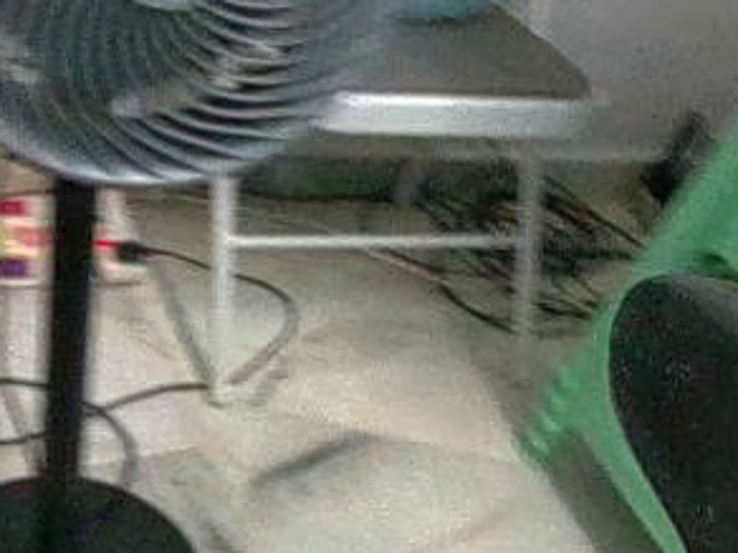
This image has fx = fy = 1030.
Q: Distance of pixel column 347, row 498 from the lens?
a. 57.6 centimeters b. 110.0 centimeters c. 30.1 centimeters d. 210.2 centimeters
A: b
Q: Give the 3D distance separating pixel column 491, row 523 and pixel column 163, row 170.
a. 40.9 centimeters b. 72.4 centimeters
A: b
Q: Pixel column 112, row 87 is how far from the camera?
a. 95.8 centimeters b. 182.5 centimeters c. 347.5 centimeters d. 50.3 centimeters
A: d
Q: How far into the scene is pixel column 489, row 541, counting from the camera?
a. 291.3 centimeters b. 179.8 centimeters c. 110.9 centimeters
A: c
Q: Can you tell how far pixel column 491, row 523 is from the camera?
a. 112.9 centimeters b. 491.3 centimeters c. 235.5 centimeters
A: a
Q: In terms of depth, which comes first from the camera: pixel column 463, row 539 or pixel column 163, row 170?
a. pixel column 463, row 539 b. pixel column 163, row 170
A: b
